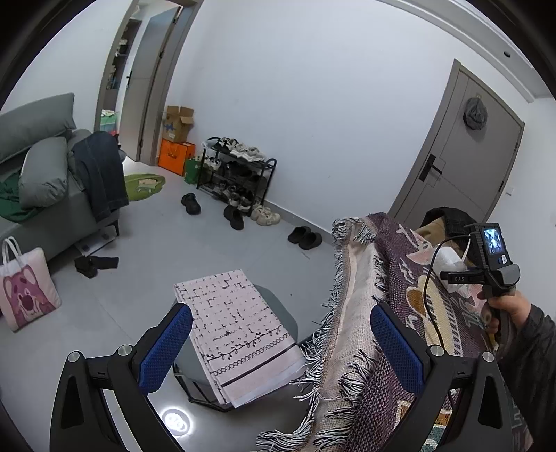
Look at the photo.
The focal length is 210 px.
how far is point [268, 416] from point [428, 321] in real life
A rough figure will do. Roughly 75 centimetres.
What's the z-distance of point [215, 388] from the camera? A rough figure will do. Roughly 36 centimetres.
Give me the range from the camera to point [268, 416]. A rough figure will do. Roughly 64 centimetres.
